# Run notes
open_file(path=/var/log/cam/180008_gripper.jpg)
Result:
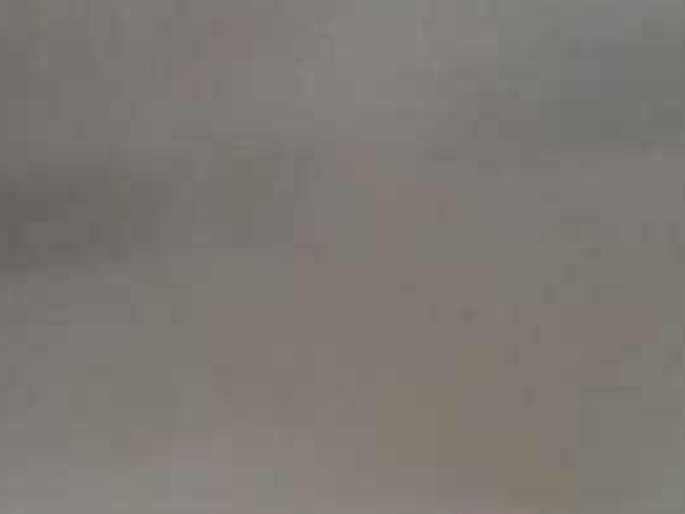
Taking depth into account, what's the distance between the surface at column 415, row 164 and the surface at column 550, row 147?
47 millimeters
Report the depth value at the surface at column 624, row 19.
338 millimeters
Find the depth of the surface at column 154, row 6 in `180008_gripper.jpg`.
315 millimeters
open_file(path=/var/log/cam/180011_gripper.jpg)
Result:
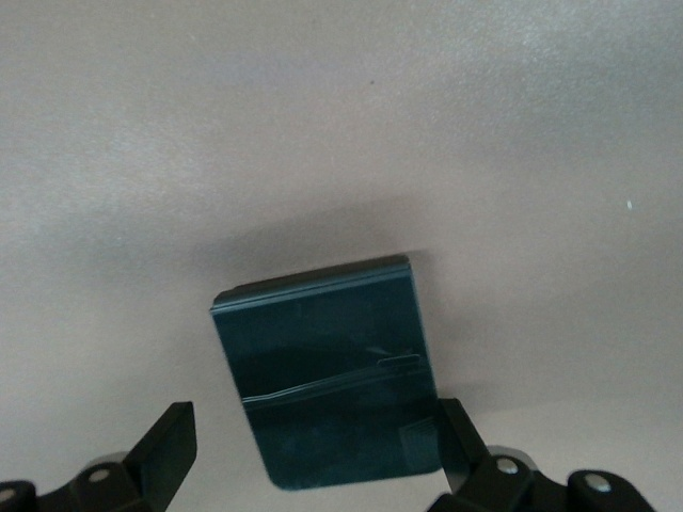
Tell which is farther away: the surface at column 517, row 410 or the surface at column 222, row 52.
the surface at column 517, row 410
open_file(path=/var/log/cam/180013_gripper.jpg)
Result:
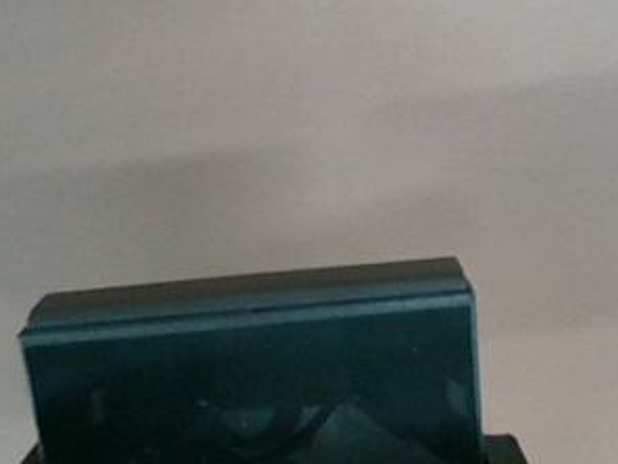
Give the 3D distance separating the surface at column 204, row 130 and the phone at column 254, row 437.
123 millimeters
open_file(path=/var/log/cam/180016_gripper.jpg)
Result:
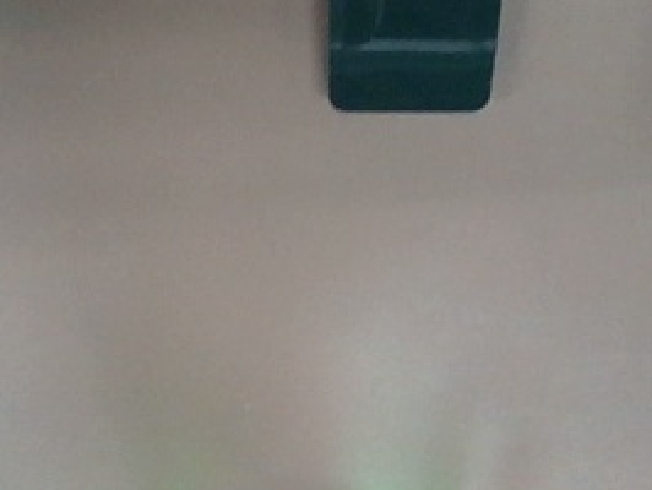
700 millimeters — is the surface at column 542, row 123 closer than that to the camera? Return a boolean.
true
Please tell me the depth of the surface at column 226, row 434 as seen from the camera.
585 millimeters
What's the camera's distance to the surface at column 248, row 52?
414 millimeters
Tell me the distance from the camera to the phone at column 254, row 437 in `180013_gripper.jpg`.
134 millimeters
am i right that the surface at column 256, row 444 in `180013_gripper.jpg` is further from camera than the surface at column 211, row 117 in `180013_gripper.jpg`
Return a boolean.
false
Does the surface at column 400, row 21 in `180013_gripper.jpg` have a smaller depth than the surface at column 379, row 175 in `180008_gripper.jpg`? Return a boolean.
true
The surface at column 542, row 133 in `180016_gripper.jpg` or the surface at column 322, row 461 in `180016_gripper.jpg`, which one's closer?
the surface at column 542, row 133 in `180016_gripper.jpg`
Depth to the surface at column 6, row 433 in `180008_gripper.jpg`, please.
393 millimeters
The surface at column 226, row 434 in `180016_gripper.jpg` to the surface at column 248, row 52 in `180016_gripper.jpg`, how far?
265 millimeters
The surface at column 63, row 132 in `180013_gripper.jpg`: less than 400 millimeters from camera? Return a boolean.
true
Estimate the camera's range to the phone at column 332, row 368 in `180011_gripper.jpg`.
146 millimeters
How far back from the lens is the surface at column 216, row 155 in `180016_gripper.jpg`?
449 millimeters
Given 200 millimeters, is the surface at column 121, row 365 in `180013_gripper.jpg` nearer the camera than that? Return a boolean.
true
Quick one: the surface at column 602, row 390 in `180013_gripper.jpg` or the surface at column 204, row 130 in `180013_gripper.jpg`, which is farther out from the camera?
the surface at column 602, row 390 in `180013_gripper.jpg`
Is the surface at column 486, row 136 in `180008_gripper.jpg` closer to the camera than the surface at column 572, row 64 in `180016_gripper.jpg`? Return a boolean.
true
